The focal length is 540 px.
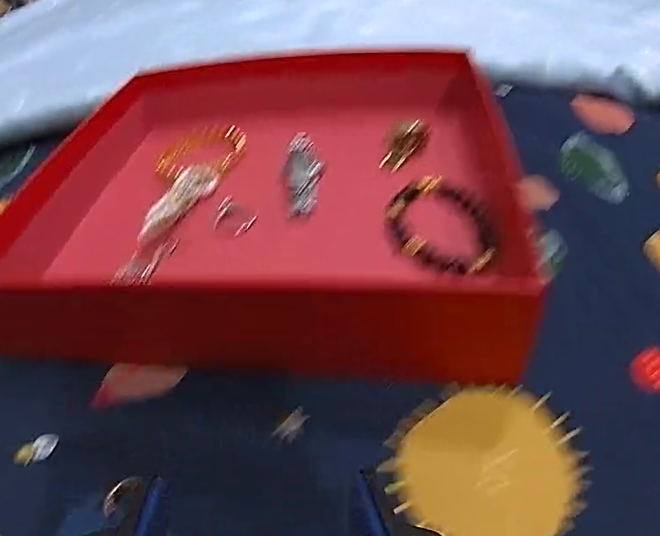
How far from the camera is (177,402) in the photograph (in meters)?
0.20

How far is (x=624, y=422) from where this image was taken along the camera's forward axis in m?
0.17

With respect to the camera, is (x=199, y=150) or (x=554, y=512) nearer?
(x=554, y=512)

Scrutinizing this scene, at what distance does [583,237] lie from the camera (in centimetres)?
25.6

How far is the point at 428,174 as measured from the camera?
1.006 feet

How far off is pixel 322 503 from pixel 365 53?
29.0cm

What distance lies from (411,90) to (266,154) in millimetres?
112

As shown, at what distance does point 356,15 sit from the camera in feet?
1.55

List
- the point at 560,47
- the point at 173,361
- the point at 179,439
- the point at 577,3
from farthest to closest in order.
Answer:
the point at 577,3, the point at 560,47, the point at 173,361, the point at 179,439

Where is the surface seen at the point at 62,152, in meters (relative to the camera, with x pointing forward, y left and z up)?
(0.284, 0.153, 0.073)

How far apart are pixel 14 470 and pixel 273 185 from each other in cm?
20.6

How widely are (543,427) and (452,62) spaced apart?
257 millimetres

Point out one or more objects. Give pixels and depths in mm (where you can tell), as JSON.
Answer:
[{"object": "red tray", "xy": [254, 328], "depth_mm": 186}, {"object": "dark bead bracelet", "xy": [441, 228]}, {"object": "watch", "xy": [302, 176], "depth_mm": 295}, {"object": "gold bracelet", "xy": [202, 150]}]

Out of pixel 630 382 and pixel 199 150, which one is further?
pixel 199 150

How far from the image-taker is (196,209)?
0.30 m

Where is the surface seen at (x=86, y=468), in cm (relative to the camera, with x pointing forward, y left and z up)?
(17.8, 9.1, -7.4)

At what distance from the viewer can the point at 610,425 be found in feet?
0.57

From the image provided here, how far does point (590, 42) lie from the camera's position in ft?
1.36
